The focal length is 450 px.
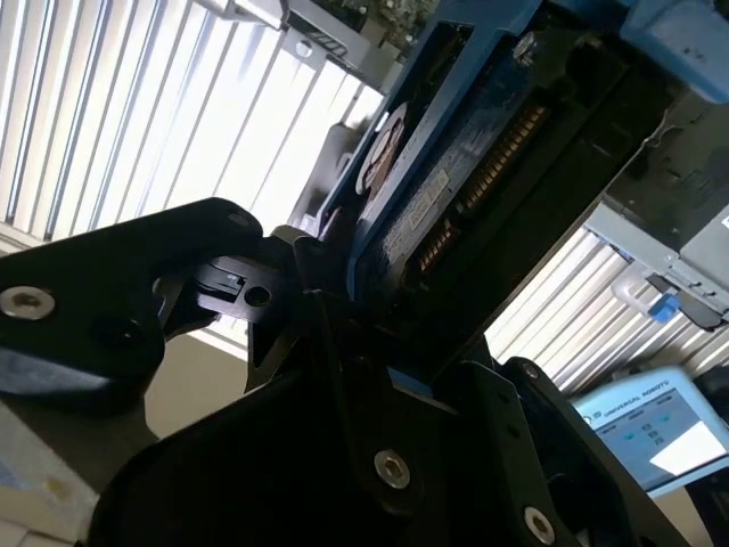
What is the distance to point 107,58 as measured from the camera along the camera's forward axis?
1.325ft

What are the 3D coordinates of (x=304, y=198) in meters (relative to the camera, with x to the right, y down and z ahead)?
(-0.058, -0.073, 0.459)

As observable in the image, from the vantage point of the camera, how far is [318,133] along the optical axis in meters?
0.427

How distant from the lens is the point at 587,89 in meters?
0.084

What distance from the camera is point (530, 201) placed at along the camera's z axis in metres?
0.092

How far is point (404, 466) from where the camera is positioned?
6.9cm

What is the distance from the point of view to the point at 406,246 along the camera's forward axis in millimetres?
110

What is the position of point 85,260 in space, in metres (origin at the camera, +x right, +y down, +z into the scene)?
(-0.048, -0.002, 0.078)

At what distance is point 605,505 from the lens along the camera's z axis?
8.8cm

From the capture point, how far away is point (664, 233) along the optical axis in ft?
1.024

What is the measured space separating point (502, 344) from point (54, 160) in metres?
0.527

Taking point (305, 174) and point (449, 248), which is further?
point (305, 174)

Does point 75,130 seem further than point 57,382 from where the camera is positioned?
Yes

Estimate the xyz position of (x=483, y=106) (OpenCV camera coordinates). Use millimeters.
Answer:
(27, -37, 102)

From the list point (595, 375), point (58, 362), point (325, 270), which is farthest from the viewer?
point (595, 375)

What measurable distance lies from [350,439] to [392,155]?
10.5 cm

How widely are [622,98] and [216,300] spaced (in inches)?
3.73

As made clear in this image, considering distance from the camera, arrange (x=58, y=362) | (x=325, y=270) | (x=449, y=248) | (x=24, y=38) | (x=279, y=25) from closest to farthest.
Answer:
(x=58, y=362) → (x=449, y=248) → (x=325, y=270) → (x=279, y=25) → (x=24, y=38)

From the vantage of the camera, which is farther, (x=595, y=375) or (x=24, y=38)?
(x=595, y=375)

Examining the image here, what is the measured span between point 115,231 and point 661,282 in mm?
357

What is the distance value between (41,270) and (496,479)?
3.25 inches

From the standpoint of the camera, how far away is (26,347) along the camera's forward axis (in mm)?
60
